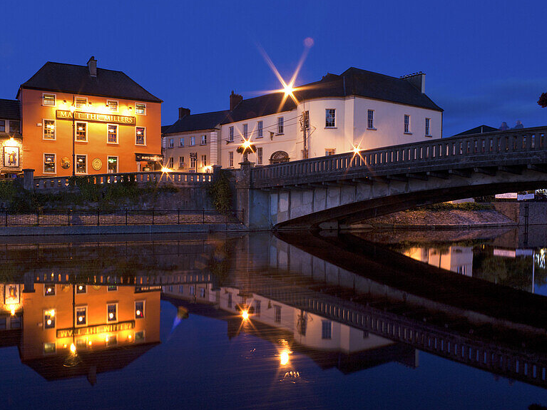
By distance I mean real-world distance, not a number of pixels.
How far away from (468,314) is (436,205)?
37.3 m

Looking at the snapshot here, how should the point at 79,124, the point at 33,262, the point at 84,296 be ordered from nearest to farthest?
the point at 84,296, the point at 33,262, the point at 79,124

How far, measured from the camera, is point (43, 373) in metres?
5.01

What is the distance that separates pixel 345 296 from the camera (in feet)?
31.9

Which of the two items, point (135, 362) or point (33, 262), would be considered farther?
point (33, 262)

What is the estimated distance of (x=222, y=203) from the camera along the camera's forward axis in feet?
113

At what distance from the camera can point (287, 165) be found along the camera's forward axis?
100 ft

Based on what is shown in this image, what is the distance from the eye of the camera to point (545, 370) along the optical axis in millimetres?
5666

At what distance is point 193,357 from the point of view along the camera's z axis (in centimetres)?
573

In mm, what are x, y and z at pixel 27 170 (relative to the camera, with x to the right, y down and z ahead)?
(-17204, -2456, 32713)

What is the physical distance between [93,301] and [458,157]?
53.9 feet

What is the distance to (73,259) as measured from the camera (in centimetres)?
1481

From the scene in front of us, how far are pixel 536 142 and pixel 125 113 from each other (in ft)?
130

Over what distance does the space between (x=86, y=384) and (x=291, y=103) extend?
151 feet

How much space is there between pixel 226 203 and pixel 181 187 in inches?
138

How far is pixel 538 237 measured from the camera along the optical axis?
33399 mm

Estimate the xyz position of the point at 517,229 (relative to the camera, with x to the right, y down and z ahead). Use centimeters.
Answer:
(2031, 211, 4208)

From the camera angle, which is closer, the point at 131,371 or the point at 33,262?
the point at 131,371

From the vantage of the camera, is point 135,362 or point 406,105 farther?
point 406,105

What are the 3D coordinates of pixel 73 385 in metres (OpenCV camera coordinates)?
(-2.02, 1.82, 4.69)

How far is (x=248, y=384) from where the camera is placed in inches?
192

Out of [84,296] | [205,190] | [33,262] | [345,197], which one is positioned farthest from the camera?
[205,190]

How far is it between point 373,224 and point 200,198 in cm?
1452
